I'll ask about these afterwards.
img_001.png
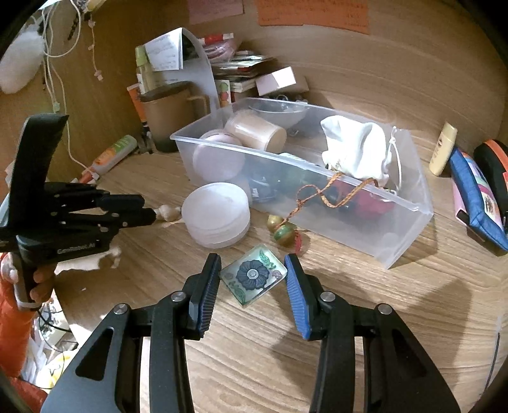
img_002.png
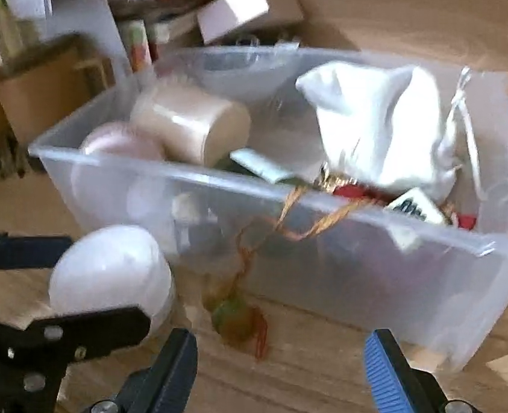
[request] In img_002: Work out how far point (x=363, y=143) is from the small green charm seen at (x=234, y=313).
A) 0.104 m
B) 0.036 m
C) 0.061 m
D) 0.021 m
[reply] A
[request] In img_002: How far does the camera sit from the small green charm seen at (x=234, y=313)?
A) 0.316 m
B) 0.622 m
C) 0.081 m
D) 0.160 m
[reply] D
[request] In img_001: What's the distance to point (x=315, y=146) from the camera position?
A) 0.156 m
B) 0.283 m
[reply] B
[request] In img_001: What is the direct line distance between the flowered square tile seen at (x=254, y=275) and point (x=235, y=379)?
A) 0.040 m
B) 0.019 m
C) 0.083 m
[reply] C
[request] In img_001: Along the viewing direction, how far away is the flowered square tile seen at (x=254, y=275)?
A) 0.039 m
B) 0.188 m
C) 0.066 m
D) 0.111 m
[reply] D
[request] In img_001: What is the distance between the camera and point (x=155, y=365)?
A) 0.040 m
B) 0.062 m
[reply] A
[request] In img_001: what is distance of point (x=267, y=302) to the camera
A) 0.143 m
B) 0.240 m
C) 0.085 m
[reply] A
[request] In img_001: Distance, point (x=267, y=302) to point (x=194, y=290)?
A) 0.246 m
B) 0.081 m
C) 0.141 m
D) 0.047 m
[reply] B
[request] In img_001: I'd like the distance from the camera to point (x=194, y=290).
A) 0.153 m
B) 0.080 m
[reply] B
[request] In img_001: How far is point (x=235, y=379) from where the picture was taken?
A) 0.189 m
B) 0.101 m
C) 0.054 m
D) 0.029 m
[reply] B
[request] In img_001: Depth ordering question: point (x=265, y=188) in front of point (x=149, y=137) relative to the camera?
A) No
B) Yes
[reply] B
